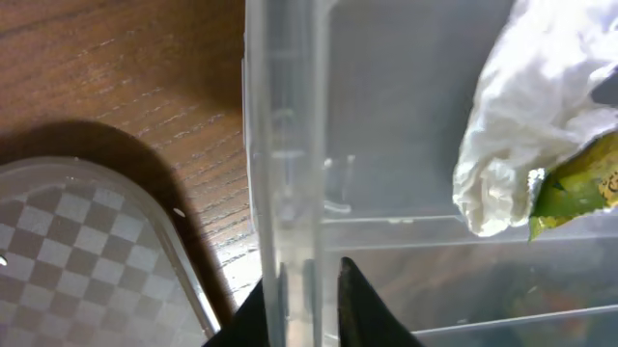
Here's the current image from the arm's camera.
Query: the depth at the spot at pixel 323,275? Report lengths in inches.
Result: The spot at pixel 323,275 sits about 6.6 inches away.
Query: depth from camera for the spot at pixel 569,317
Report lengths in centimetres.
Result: About 19.7 centimetres from the camera.
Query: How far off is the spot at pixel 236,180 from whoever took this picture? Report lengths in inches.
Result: Its depth is about 6.0 inches.
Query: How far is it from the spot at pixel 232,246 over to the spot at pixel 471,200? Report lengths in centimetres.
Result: 11.6 centimetres or so.
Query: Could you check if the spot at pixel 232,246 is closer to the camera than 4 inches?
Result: no
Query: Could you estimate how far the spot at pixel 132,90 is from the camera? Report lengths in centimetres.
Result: The depth is 13.8 centimetres.
